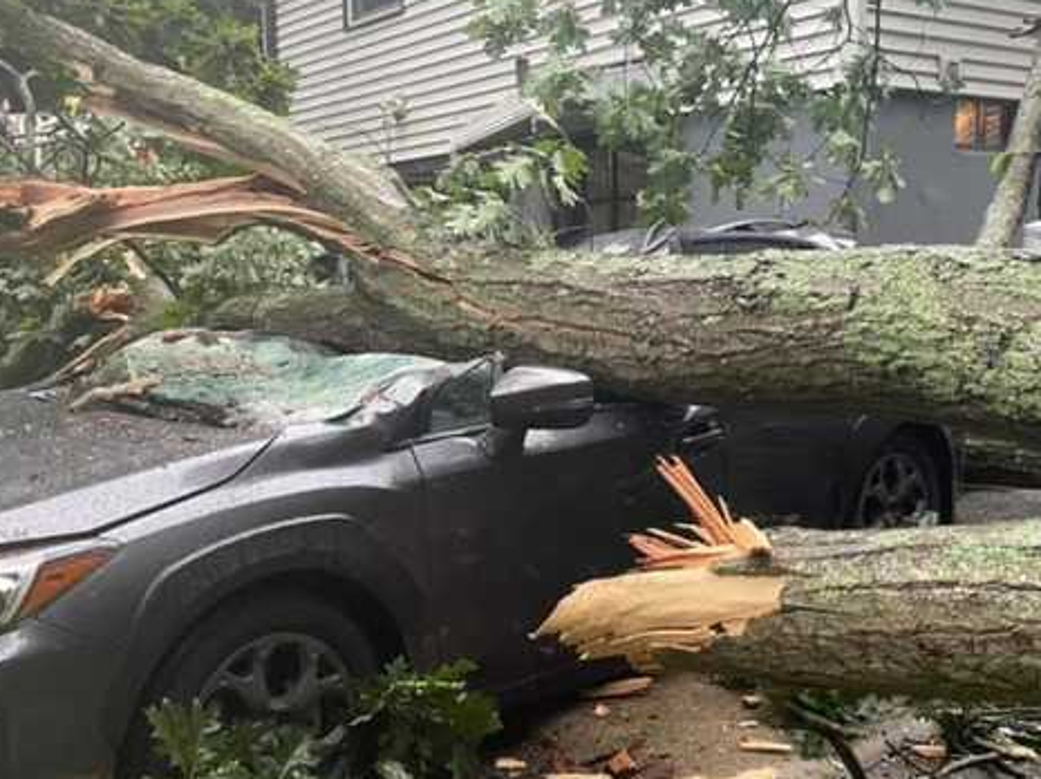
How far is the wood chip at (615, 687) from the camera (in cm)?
415.6
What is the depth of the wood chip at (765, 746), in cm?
369.7
